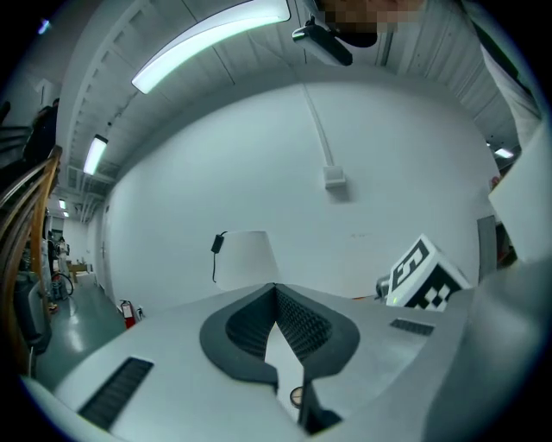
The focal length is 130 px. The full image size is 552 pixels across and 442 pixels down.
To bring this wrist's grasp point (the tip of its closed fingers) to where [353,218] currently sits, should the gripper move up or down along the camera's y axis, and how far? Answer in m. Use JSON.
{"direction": "up", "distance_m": 0.061}

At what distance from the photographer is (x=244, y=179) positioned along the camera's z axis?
0.66 m

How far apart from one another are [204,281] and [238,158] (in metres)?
0.73

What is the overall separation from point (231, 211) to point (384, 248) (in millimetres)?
734

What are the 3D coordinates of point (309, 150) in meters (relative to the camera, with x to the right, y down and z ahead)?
(0.164, -0.353, 0.599)

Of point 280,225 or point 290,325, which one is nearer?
point 290,325

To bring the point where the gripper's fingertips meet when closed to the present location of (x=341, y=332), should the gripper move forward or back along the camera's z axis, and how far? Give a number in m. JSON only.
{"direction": "back", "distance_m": 0.070}

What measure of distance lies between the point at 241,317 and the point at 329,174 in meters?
0.57

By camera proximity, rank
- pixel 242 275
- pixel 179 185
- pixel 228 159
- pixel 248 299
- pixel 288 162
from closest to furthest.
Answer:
pixel 248 299, pixel 242 275, pixel 288 162, pixel 228 159, pixel 179 185

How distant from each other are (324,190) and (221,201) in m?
0.53

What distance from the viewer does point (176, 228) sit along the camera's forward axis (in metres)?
0.75

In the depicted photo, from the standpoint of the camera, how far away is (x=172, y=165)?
878mm

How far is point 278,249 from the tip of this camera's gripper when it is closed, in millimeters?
462

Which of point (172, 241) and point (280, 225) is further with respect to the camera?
point (172, 241)

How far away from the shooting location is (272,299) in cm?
9.5

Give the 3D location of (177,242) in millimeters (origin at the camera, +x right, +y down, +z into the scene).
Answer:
(-652, 141, 731)

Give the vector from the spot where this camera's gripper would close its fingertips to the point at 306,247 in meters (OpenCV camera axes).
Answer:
(0.120, 0.060, 0.428)

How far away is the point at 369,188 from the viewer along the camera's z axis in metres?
0.50

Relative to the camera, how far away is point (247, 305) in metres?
0.07

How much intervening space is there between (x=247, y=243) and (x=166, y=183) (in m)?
1.02

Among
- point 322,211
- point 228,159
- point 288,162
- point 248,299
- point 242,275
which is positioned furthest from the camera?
point 228,159

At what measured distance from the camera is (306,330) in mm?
61

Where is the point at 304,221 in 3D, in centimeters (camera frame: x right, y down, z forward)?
(11.9, 0.3, 55.6)

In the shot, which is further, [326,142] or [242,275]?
[326,142]

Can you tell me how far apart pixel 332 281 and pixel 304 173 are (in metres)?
0.50

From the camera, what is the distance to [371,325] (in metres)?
0.04

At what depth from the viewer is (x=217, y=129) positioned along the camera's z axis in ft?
2.62
